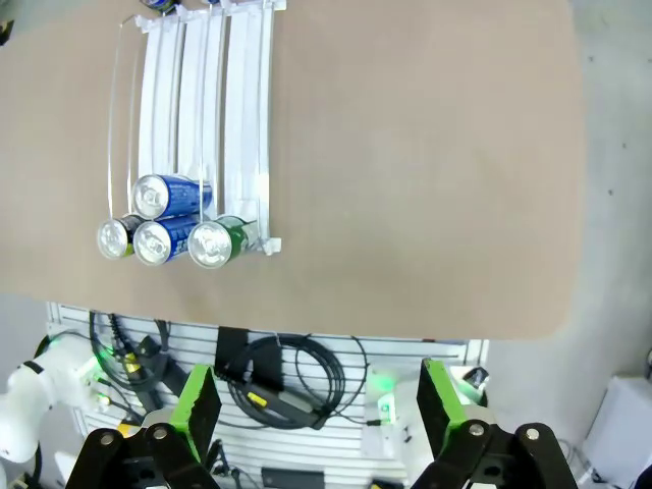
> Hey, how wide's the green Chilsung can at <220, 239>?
47 mm
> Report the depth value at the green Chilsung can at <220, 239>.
387 mm
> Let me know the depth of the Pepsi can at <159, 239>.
394 mm
